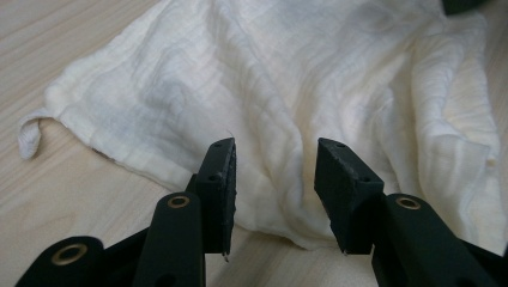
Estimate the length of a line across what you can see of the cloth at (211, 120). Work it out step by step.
Physical size ≈ 25.9 cm
Edge pixels: (25, 117), (495, 126)
Size in pixels = √((495 - 25)² + (126 - 117)²) = 470 px
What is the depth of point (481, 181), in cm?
10.3
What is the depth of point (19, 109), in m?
0.15
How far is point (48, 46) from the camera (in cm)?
16.9
